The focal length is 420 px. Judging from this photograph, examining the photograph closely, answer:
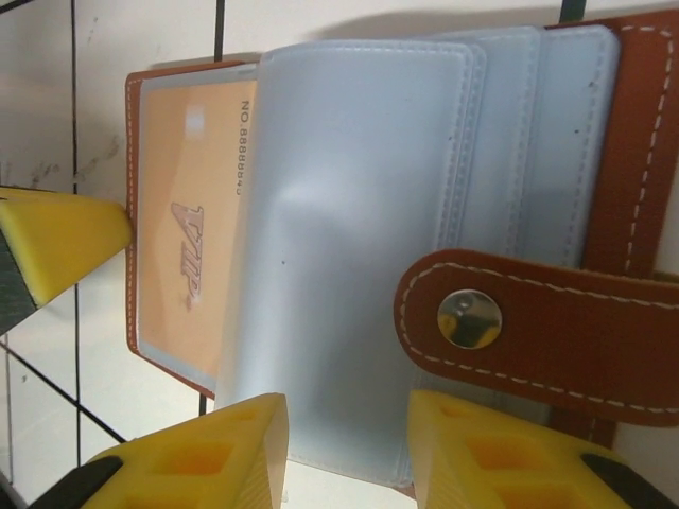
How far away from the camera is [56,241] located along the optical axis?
13.2 centimetres

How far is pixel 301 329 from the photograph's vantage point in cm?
9.5

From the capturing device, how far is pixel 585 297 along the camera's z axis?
0.063 meters

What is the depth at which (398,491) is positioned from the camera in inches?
4.10

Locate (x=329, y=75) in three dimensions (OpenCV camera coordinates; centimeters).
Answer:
(-0.2, -3.8, 8.6)

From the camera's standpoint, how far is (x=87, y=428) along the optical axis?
8.26 inches

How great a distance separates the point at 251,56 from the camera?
12.2 centimetres

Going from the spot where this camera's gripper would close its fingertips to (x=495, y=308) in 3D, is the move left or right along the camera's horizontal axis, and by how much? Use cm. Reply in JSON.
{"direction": "right", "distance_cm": 2.3}

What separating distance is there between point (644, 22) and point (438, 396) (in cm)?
7.2

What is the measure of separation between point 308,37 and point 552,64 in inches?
2.55

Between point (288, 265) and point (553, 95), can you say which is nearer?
point (553, 95)

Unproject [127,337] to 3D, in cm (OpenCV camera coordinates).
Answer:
(-7.8, 2.9, 15.3)

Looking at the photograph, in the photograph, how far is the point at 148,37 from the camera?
0.496ft

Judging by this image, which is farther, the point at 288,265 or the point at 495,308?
the point at 288,265

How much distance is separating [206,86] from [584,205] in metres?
0.100

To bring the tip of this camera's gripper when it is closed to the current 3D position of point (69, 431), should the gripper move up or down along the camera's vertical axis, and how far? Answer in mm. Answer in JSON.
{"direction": "down", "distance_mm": 58}

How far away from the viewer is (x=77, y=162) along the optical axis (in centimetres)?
19.2

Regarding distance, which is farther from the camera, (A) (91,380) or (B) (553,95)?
(A) (91,380)

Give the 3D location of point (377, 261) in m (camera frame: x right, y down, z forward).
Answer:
(0.008, 0.000, 0.086)

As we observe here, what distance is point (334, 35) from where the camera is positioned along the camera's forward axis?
0.105 meters

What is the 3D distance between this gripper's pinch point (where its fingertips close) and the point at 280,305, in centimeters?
2.8

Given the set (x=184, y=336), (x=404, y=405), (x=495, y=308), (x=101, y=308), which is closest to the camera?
(x=495, y=308)

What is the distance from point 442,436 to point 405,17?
8.7 centimetres

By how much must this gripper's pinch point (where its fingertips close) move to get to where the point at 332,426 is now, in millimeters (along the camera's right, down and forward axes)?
(-4, 4, 3)

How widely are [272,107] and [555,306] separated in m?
0.071

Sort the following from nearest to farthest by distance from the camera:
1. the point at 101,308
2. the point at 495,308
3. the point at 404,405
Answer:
the point at 495,308 → the point at 404,405 → the point at 101,308
